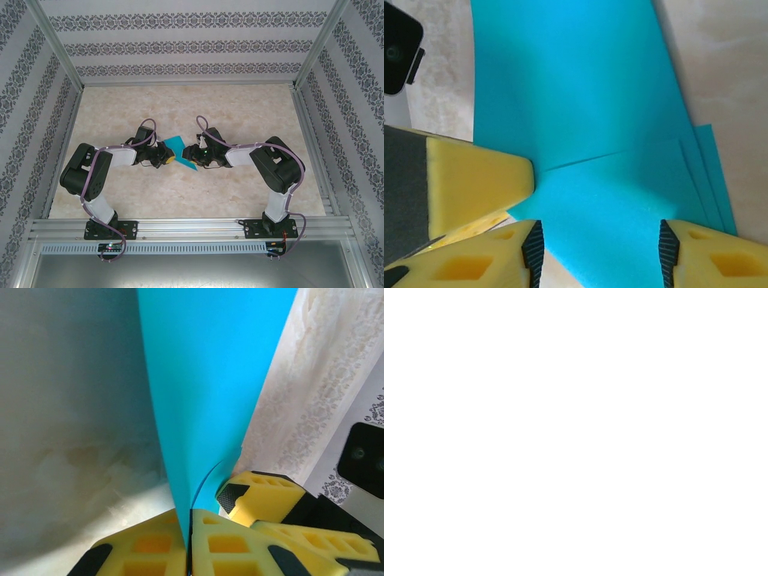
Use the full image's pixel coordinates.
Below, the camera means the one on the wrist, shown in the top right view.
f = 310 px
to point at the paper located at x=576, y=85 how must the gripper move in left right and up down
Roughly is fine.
1 centimeter to the left, 3 centimeters up
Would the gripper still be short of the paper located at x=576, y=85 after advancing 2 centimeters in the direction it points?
yes
